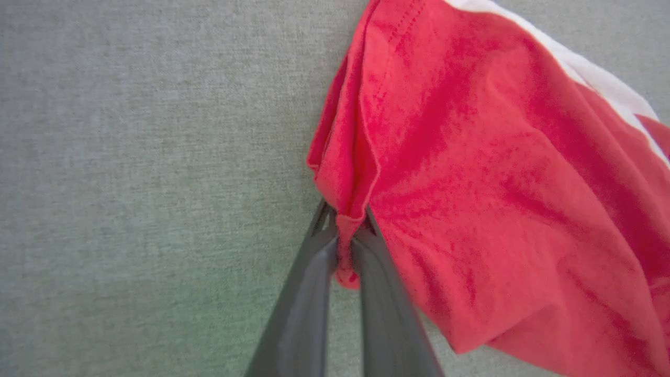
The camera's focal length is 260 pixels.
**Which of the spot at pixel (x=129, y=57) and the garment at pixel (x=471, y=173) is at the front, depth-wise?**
The spot at pixel (x=129, y=57).

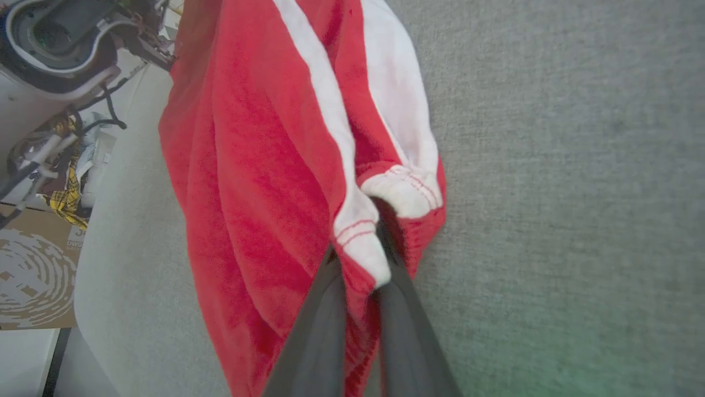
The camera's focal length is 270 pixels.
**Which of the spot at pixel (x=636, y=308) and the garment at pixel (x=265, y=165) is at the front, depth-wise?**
The spot at pixel (x=636, y=308).

